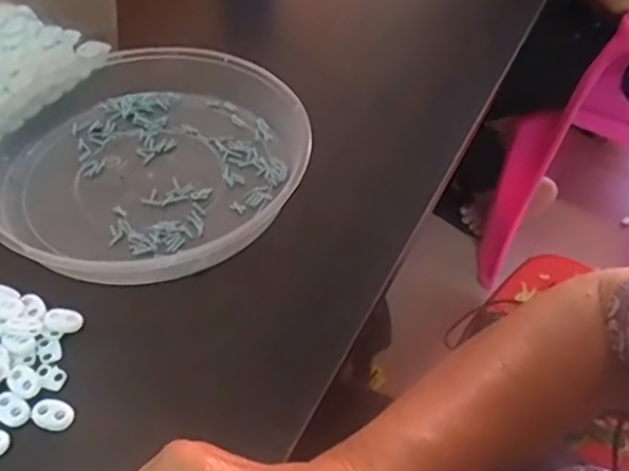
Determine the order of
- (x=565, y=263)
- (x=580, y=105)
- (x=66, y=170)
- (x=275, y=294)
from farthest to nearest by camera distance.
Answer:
1. (x=580, y=105)
2. (x=565, y=263)
3. (x=66, y=170)
4. (x=275, y=294)

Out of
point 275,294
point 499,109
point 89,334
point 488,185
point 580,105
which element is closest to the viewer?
point 89,334

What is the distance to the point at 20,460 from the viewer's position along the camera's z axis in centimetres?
33.3

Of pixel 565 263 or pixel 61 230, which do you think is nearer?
pixel 61 230

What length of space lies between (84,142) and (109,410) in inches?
9.26

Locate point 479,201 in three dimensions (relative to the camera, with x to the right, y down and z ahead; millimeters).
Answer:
(365, -76, 1442)

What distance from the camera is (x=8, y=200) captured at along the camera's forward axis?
46.0 centimetres

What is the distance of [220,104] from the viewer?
54.4cm

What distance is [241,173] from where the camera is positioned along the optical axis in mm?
486

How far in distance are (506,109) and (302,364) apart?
3.141ft

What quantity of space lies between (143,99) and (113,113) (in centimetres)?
2.8

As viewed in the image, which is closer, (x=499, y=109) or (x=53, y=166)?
(x=53, y=166)

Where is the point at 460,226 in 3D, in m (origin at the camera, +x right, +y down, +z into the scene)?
(0.332, -0.020, 1.483)

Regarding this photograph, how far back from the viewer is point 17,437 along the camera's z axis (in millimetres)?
336

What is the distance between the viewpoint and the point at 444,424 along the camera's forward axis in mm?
286

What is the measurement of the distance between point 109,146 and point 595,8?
861mm

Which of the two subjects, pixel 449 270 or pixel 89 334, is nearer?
pixel 89 334

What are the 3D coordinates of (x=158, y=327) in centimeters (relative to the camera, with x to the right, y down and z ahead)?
(-9.6, 5.7, 39.5)

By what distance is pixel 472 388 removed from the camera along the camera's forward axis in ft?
0.99

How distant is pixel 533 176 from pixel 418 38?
1.867 ft

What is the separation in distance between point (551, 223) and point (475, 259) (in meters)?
0.22

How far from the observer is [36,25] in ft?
2.00

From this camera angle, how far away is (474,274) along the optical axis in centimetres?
141.8
